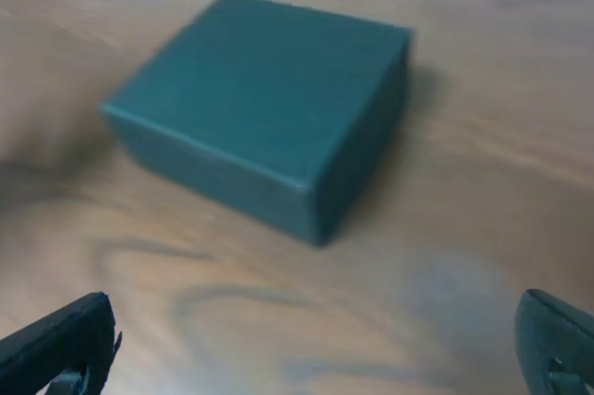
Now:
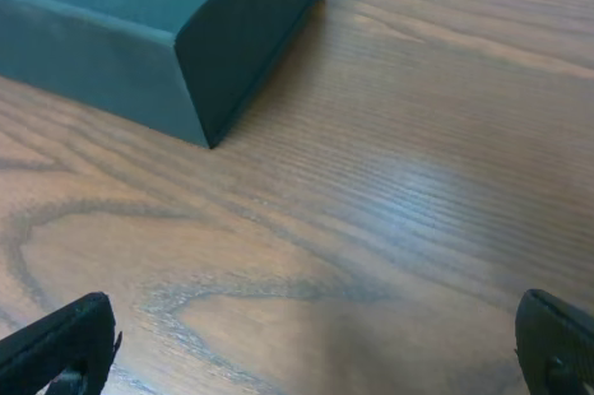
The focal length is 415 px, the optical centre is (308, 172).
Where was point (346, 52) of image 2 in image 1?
[424, 168]
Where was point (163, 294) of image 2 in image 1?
[291, 366]
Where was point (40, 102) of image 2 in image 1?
[190, 201]
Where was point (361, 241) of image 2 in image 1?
[437, 336]
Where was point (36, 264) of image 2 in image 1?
[196, 333]
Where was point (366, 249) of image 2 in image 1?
[441, 343]
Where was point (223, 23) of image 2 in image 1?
[337, 165]
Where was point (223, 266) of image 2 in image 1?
[331, 348]
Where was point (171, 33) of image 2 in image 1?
[306, 184]
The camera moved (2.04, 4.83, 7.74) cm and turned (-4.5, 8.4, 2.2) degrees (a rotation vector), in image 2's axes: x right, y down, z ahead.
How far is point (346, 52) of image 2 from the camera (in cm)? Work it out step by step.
Same point in image 1: (424, 168)
Lens distortion: small
Corrected for the turn = (424, 168) rotated by (4.5, -8.4, -2.2) degrees = (360, 133)
Disparity in y = 133 - 52 = 81 px
Pixels from centre = 133 - 172 = -39 px
Depth = (focal length × move down - pixels from centre × move ahead) / disparity = (415 × 4.83 - (-39) × 7.74) / 81 = (2004.45 - (-301.86)) / 81 = 2306.31 / 81 = 28.5 cm
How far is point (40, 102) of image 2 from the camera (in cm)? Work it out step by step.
Same point in image 1: (190, 201)
Lens distortion: small
Corrected for the turn = (190, 201) rotated by (4.5, -8.4, -2.2) degrees = (122, 175)
Disparity in x = 122 - 40 = 82 px
Pixels from centre = 122 - 308 = -186 px
Depth = (focal length × move right - pixels from centre × move ahead) / disparity = (415 × 2.04 - (-186) × 7.74) / 82 = (846.6 - (-1439.64)) / 82 = 2286.24 / 82 = 27.9 cm
